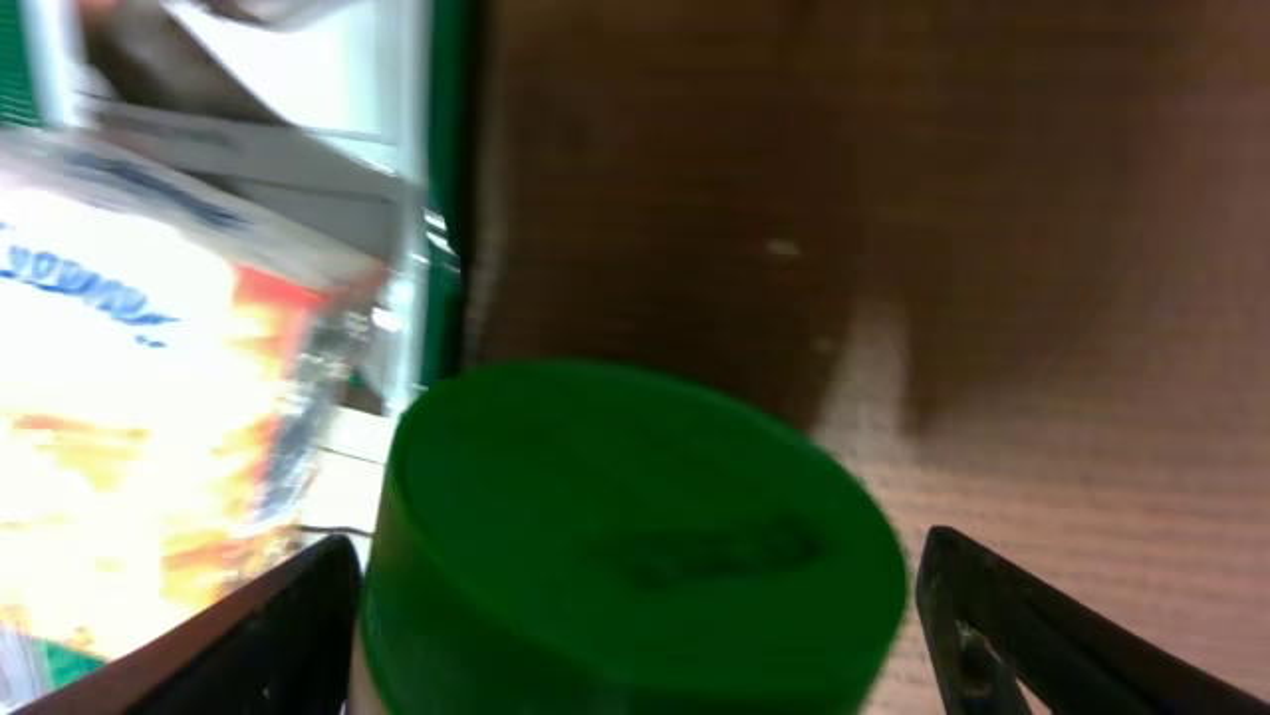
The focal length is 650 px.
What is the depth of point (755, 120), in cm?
9.9
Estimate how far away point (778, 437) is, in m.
0.084
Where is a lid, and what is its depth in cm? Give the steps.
Location: (637, 557)
Edges: (377, 538), (893, 536)
Span in pixels = √((893 - 377)² + (538 - 536)²) = 516 px
True span ≈ 5.8 cm
Distance = focal length · true span / span in pixels = 650 · 5.8 / 516 = 7.3 cm
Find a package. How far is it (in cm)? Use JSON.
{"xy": [187, 326], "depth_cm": 8.1}
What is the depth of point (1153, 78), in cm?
8.9
